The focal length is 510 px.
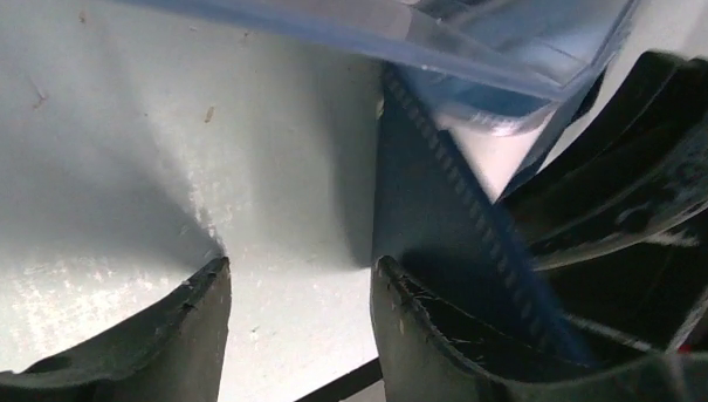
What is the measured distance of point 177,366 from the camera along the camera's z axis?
0.277 feet

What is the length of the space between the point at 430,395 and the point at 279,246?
0.09 meters

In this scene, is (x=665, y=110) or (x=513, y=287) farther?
(x=665, y=110)

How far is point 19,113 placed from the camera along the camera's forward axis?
0.09 metres

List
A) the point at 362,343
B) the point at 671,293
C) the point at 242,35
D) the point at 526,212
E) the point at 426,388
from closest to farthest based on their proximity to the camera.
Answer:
the point at 426,388
the point at 242,35
the point at 671,293
the point at 526,212
the point at 362,343

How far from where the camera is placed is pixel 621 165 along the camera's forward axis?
0.17 metres

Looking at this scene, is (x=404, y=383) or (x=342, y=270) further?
(x=342, y=270)

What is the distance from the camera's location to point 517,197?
7.43 inches

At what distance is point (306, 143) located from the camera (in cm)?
14.0

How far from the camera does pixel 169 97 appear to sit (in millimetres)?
107

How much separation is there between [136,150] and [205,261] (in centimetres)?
4.5

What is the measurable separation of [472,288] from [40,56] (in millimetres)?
107

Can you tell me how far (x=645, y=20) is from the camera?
0.703ft

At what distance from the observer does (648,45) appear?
229 mm

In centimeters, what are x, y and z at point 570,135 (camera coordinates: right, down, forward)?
(8.7, -2.7, 21.3)

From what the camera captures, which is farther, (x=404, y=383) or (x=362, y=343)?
(x=362, y=343)

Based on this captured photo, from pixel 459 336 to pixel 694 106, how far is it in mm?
130

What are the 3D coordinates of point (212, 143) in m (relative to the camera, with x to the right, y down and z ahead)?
(-0.035, -0.014, 0.121)

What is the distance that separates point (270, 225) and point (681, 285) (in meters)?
0.12

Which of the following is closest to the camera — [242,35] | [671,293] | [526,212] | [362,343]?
[242,35]

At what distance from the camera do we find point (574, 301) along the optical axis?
0.567 feet

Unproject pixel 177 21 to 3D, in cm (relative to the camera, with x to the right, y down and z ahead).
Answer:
(-3.6, -3.6, 9.9)

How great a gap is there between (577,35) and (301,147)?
11.6cm
